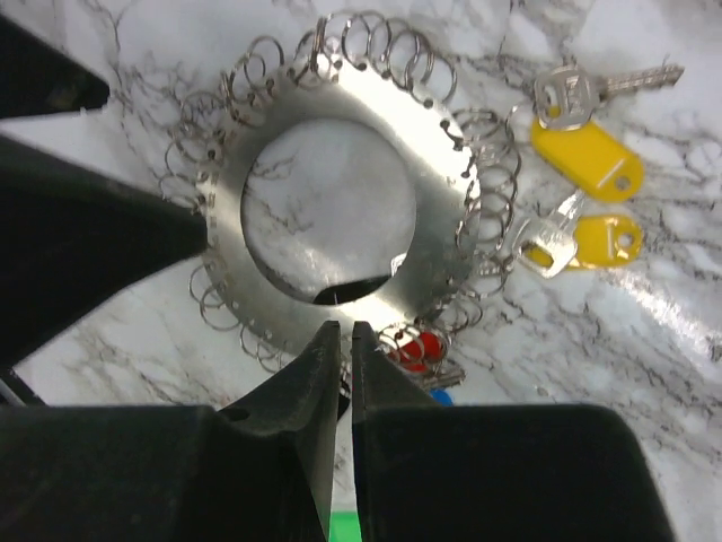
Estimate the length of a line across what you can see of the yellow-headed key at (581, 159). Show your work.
True span: about 2.2 cm
Endpoints: (568, 178), (603, 131)
Apparent span = sqrt((603 - 568)^2 + (178 - 131)^2) = 59 px
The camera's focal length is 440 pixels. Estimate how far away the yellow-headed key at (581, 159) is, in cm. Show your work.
Depth = focal length * true span / apparent span = 440 * 2.2 / 59 = 16.4 cm
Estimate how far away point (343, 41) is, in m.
0.197
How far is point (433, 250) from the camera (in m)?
0.194
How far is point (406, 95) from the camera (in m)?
0.193
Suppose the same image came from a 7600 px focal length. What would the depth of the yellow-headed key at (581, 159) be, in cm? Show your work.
Depth = focal length * true span / apparent span = 7600 * 2.2 / 59 = 283.4 cm
